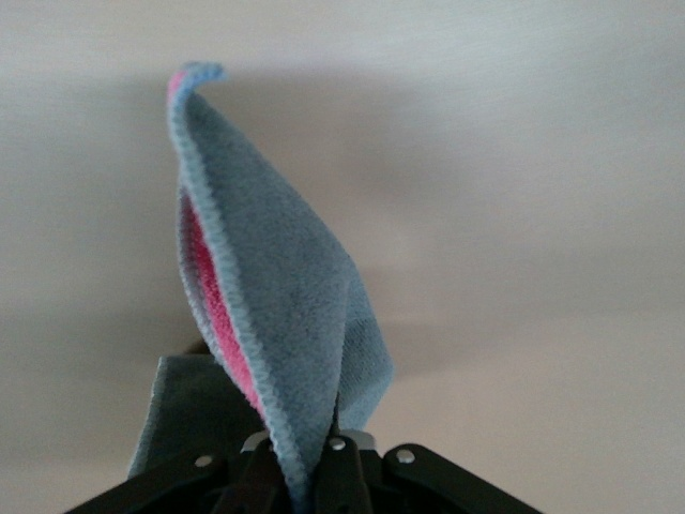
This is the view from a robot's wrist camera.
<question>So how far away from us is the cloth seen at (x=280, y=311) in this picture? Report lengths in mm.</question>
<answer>Approximately 119 mm.</answer>
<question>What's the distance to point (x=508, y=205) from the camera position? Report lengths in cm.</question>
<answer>Approximately 21.5 cm.</answer>
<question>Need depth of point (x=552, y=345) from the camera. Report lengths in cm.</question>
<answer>Approximately 24.8 cm.</answer>
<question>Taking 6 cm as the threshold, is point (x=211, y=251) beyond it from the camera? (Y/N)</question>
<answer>Y.</answer>
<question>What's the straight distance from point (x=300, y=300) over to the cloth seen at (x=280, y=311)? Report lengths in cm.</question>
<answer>Approximately 1.0 cm.</answer>
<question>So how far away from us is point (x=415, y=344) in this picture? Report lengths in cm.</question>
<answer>Approximately 24.9 cm.</answer>
